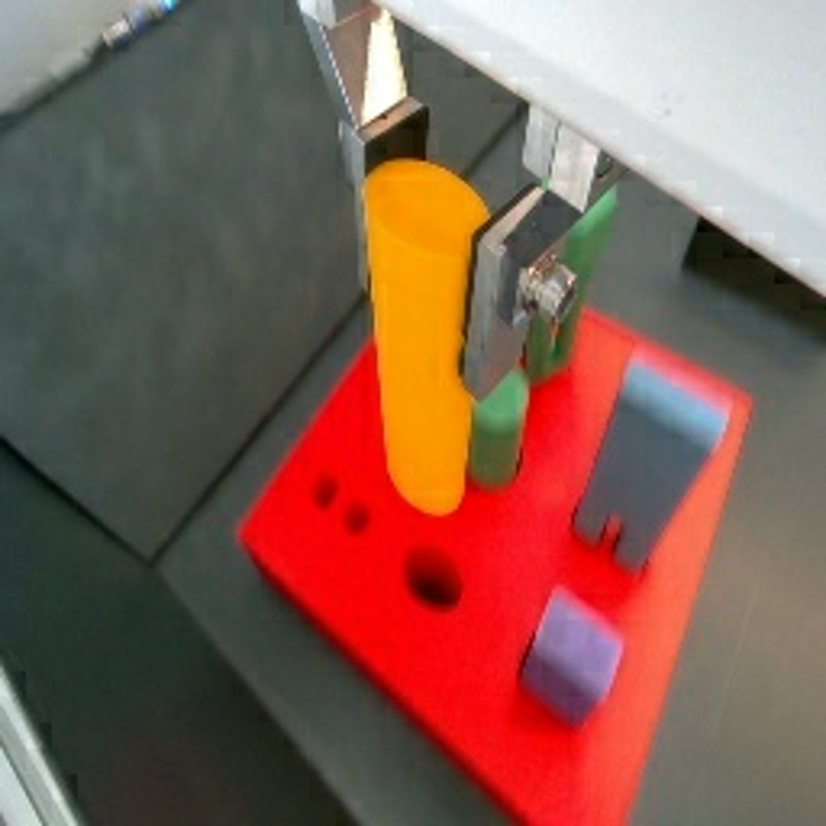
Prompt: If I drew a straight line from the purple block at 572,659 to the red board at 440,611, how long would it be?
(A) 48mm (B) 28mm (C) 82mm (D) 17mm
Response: C

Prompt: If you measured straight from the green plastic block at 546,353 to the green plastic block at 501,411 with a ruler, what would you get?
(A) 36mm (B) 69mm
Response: B

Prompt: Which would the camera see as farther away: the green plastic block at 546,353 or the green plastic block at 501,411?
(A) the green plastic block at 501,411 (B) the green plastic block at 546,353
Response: B

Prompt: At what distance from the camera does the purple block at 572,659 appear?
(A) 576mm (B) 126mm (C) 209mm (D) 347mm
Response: C

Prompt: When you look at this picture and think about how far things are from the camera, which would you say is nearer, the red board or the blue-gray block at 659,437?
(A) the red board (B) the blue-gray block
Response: B

